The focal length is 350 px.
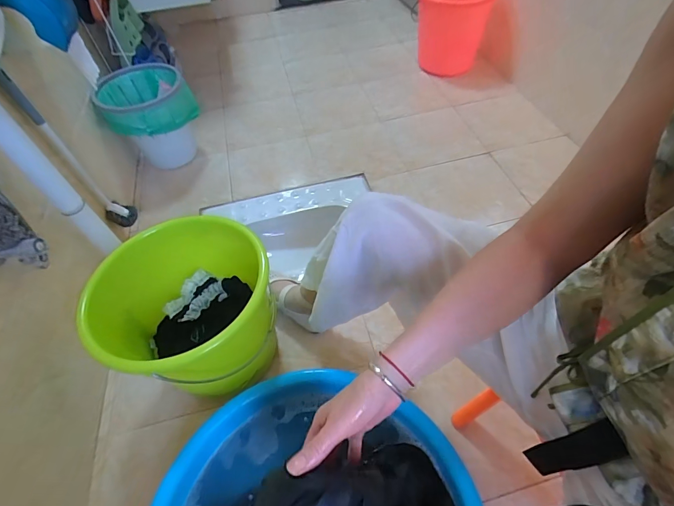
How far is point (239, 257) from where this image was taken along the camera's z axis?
795mm

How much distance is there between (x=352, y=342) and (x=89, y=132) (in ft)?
2.979

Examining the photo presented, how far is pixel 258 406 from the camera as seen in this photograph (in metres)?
0.643

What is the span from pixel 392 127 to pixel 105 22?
3.263ft

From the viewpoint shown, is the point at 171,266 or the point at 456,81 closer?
the point at 171,266

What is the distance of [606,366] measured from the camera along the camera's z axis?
0.287 meters

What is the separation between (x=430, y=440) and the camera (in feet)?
1.958

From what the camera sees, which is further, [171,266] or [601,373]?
[171,266]

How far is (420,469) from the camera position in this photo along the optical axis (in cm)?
55.9

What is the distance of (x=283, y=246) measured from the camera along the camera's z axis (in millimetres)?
1197

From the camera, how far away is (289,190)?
1.193m

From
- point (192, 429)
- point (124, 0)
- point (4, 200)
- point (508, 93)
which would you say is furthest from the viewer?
point (508, 93)

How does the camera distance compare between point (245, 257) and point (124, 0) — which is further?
point (124, 0)

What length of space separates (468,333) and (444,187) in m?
0.890

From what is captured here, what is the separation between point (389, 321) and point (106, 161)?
0.928 meters

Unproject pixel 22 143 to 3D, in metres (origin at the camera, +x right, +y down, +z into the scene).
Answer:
(-0.564, -0.196, 0.647)

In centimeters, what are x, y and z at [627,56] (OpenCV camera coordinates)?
(109.2, -73.9, 128.7)

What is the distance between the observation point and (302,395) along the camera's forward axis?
66.4 cm

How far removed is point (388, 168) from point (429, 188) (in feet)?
0.501

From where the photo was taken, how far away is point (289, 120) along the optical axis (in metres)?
1.389

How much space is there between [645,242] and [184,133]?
4.135ft

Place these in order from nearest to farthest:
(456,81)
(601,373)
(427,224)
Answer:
(601,373) → (427,224) → (456,81)

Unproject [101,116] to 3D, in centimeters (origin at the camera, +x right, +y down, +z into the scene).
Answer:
(-66.2, -38.4, 100.8)
